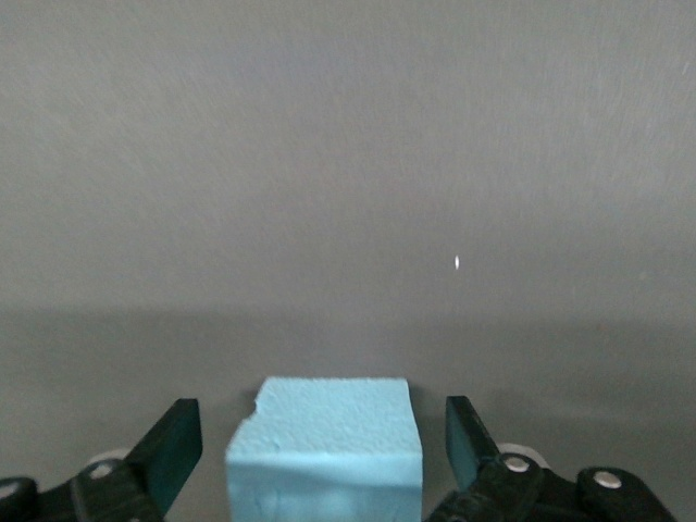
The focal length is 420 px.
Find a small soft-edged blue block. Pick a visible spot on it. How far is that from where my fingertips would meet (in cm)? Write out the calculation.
Where the fingertips would meet: at (324, 425), depth: about 16.4 cm
Small soft-edged blue block: at (325, 449), depth: about 13.3 cm
Ahead = object depth - fingertip depth = 13.3 - 16.4 = -3.1 cm
Right of the fingertips: about 0.2 cm
Down from the fingertips: about -0.4 cm
Total distance = sqrt(ahead^2 + right^2 + down^2) = sqrt((-3.1)^2 + 0.2^2 + (-0.4)^2) = 3.1 cm
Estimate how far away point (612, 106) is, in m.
0.161
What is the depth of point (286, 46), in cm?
16.2
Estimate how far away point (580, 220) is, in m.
0.164
